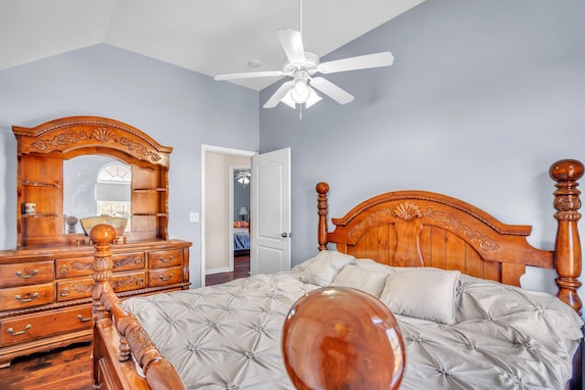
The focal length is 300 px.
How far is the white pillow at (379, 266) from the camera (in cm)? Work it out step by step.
Opposite edges: (355, 260), (393, 272)
Actual size ≈ 32.9 cm
Size in the image = √((393 − 355)² + (272 − 260)²) = 40 px
Depth = focal length × actual size / size in the image = 300 × 32.9 / 40 = 246.8 cm
